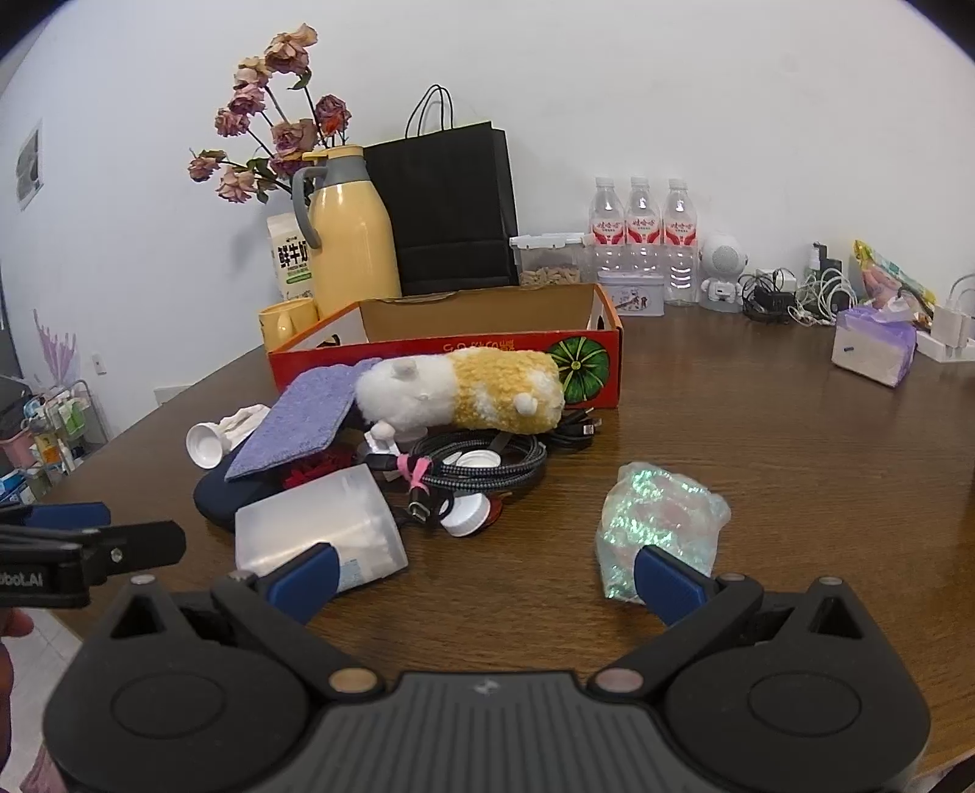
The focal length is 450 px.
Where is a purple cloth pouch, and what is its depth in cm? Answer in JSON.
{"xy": [299, 418], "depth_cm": 31.1}
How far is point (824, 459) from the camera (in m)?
0.28
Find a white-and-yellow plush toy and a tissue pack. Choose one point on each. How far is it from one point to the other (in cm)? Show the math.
White-and-yellow plush toy: pixel (464, 391), depth ≈ 29.6 cm
Tissue pack: pixel (872, 351), depth ≈ 37.8 cm
Gap in the image plane ≈ 46.7 cm
Depth gap = 37.8 - 29.6 = 8.2 cm
Straight-line distance = sqrt(gap in the image plane^2 + depth gap^2) = sqrt(46.7^2 + 8.2^2) = 47.4 cm
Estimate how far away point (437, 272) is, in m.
0.73
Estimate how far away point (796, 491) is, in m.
0.25
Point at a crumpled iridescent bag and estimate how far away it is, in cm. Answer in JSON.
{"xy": [659, 519], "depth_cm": 18.0}
